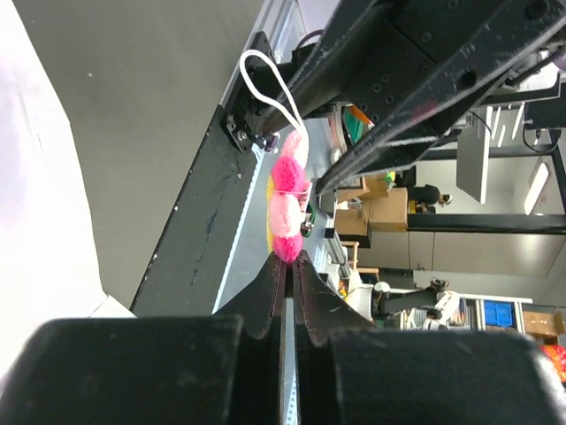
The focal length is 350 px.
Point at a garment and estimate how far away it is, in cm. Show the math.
Position in the image: (427, 194)
Edge pixels: (408, 194), (439, 194)
Size in pixels = 439 - 408 = 31 px
Physical size ≈ 36.2 cm
Depth = focal length · physical size / size in pixels = 350 · 36.2 / 31 = 408.7 cm
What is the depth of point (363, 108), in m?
0.21
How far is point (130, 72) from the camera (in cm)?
29.2
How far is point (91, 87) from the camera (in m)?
0.26
